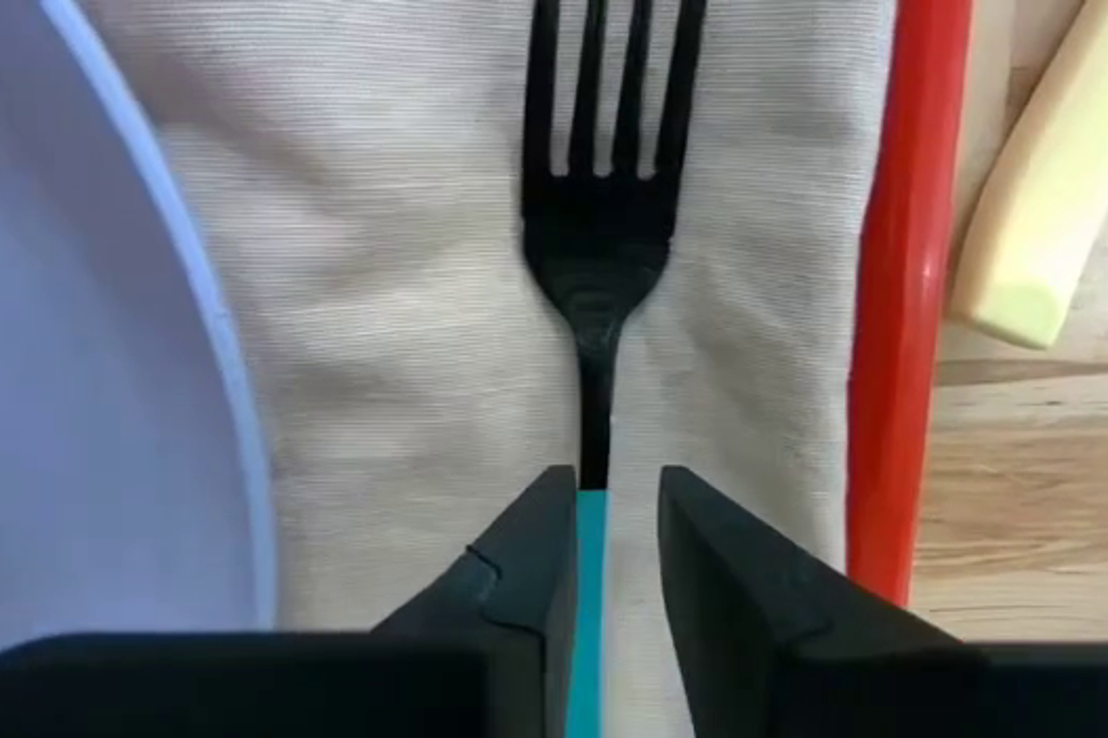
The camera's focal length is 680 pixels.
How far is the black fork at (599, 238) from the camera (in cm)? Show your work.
Actual size ≈ 2.4 cm
Edges: (523, 228), (669, 248)
Apparent size = sqrt((669 - 523)^2 + (248 - 228)^2) = 147 px
Distance = focal length * actual size / apparent size = 680 * 2.4 / 147 = 11.1 cm
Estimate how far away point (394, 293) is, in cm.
10.3
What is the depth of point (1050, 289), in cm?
12.1
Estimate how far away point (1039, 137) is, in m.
0.122
